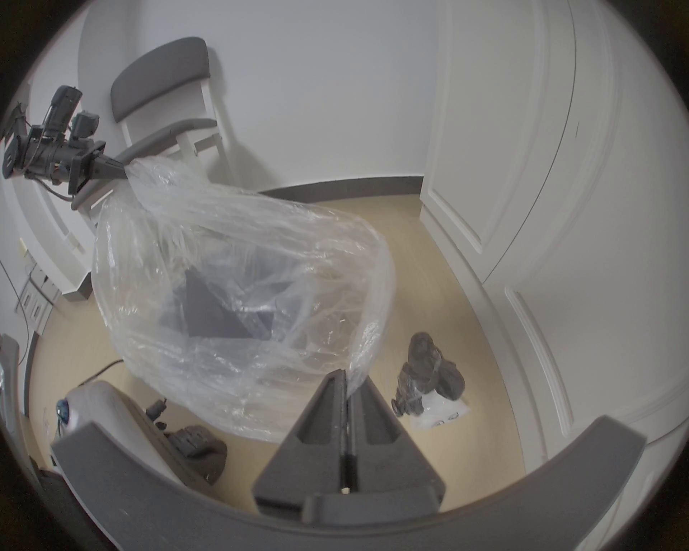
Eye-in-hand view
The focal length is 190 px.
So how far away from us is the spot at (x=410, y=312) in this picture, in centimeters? about 43.1 cm
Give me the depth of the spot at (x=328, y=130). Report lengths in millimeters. about 575 mm
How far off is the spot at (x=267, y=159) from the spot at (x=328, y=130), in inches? about 10.3 in
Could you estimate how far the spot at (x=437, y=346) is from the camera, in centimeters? about 37.3 cm
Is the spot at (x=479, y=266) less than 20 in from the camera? yes
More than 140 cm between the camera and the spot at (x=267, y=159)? no
